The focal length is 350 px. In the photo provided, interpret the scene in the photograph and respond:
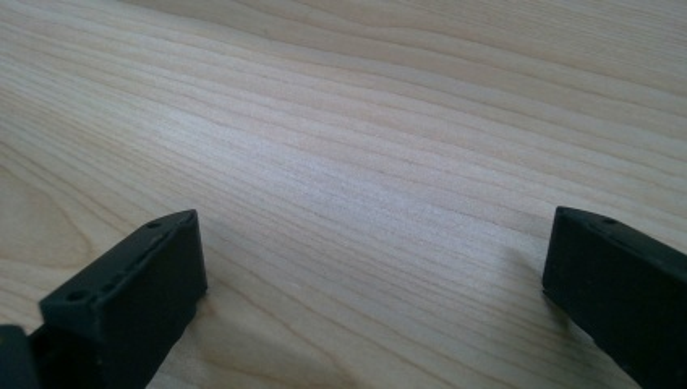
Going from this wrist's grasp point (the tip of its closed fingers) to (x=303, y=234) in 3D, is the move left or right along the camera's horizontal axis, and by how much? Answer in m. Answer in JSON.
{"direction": "left", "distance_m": 0.020}

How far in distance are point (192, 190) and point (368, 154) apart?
5.7 centimetres

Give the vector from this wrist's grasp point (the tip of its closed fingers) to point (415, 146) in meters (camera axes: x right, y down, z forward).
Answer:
(0.015, -0.022, 0.005)

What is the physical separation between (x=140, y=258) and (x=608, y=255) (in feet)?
0.28

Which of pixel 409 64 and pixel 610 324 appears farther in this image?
pixel 409 64

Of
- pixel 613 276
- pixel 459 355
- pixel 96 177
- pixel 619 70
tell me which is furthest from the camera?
pixel 619 70

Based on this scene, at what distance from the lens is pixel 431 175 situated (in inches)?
4.42

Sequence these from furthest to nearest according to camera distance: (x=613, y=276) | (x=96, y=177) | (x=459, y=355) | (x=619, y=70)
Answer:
(x=619, y=70) → (x=96, y=177) → (x=459, y=355) → (x=613, y=276)

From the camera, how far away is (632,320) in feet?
0.21

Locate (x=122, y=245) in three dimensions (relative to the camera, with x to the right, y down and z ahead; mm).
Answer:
(-40, 9, 64)

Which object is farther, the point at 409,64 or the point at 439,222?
the point at 409,64

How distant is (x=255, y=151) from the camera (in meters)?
0.12

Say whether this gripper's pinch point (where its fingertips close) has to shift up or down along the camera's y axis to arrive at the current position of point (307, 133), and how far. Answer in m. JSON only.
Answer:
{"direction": "up", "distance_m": 0.027}

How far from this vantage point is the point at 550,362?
0.287ft

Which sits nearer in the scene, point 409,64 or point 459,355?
point 459,355

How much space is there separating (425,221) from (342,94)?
0.06 m

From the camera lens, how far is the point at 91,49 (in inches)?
5.47

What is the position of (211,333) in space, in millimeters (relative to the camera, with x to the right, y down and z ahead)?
(-34, 36, 91)

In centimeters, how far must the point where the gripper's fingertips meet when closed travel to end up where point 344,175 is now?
1.5

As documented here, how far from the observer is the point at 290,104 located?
0.13 meters

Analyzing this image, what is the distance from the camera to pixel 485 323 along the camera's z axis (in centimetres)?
9.2

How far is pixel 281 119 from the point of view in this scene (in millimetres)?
123

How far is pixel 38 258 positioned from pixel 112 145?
0.133 ft

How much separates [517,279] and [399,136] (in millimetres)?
57

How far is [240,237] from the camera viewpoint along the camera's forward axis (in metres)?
0.10

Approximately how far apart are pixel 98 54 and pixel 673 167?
211mm

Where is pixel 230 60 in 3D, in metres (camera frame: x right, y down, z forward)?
(-0.043, -0.052, 0.136)
